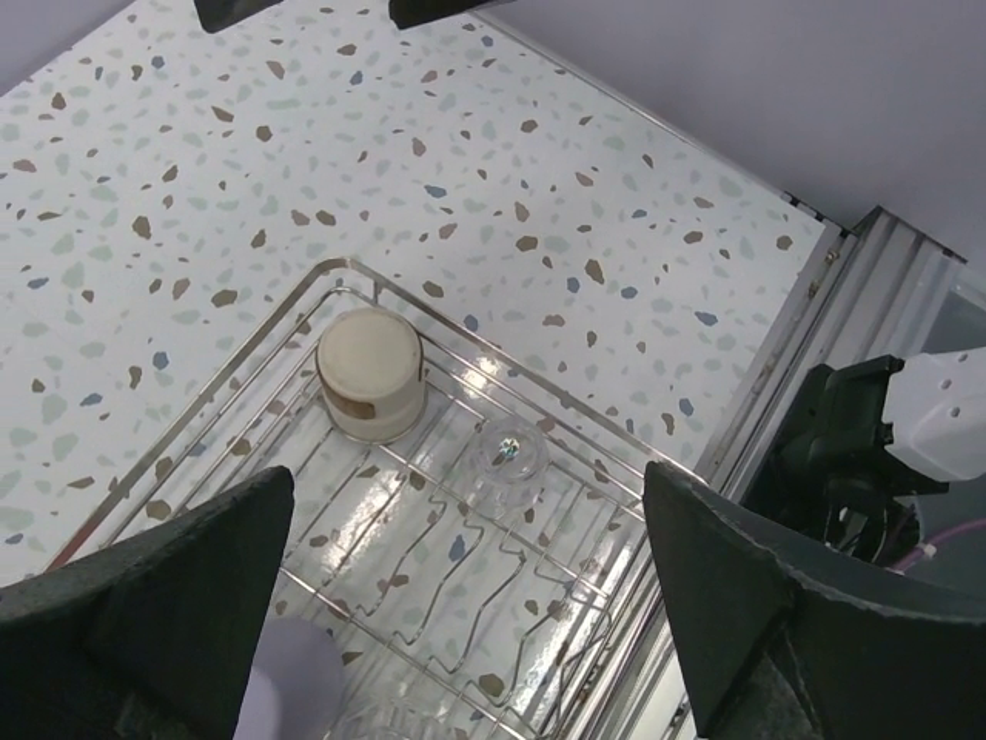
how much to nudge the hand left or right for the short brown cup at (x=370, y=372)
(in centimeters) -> 7.3 centimeters left.
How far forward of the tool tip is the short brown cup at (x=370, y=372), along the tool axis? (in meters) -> 0.171 meters.
